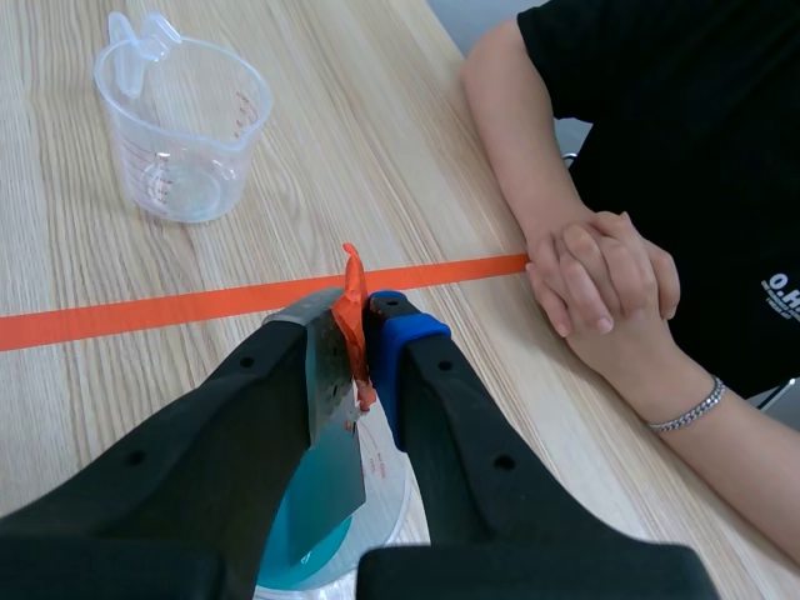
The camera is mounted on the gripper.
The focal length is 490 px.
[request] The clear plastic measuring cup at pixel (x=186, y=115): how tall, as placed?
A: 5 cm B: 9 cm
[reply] B: 9 cm
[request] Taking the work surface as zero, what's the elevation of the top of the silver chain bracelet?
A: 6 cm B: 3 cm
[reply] A: 6 cm
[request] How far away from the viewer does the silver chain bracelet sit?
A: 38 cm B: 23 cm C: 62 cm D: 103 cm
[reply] A: 38 cm
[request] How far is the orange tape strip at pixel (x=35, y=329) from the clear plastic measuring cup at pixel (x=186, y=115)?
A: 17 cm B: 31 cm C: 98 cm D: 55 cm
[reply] A: 17 cm
